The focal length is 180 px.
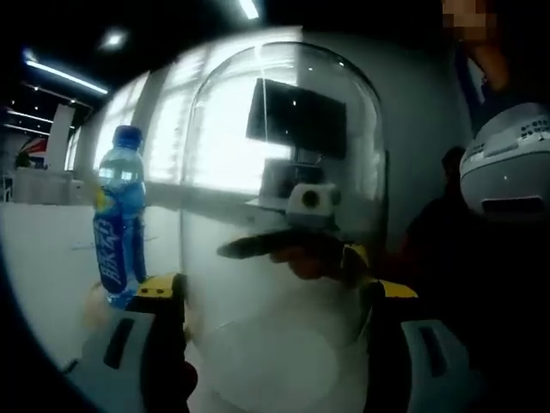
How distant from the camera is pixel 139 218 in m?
0.155

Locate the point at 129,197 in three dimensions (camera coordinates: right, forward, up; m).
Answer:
(-0.153, 0.137, 0.004)

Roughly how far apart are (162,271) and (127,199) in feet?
0.779

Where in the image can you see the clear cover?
(284, 172)

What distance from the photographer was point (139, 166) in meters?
0.150

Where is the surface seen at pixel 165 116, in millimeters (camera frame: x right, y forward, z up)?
(-1279, 1564, 950)

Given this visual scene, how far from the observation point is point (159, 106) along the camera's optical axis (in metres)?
1.588

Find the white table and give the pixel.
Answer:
(43,258)

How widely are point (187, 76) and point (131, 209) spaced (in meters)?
2.173

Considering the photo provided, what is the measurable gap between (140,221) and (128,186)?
0.140 feet

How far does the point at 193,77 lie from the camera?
1.481m

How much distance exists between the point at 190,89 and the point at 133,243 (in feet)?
6.542

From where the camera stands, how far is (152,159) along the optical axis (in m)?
1.596

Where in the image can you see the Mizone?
[120, 215]

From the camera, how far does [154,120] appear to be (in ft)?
5.258

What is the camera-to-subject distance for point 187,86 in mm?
1499

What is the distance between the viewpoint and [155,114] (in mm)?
1597
